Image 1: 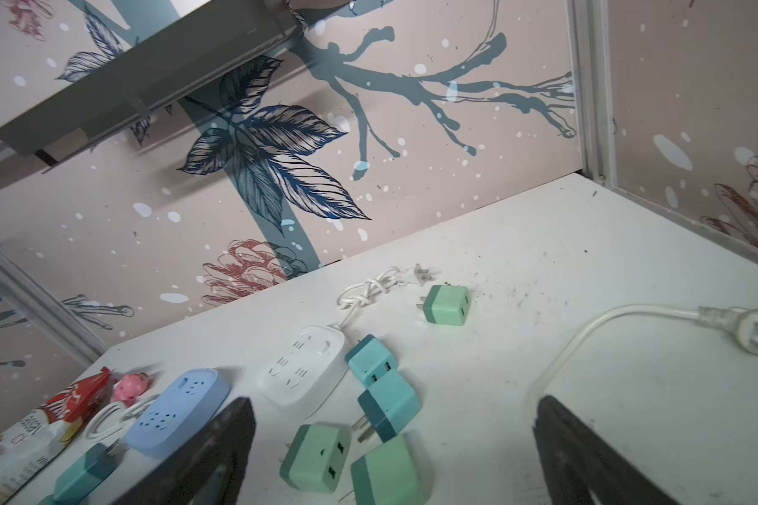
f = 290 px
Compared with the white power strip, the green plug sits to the right in the photo.
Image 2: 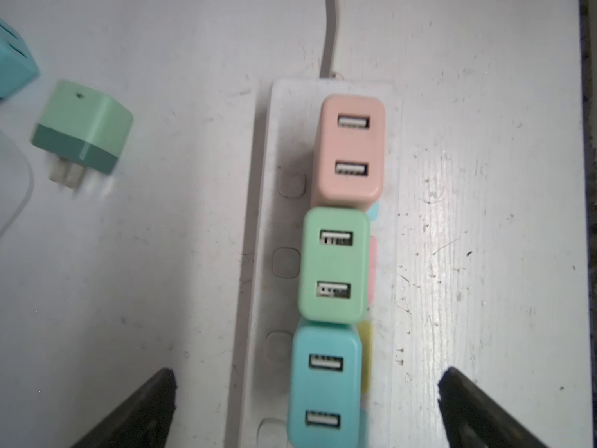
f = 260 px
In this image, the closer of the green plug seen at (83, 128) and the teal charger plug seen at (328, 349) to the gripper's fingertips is the teal charger plug.
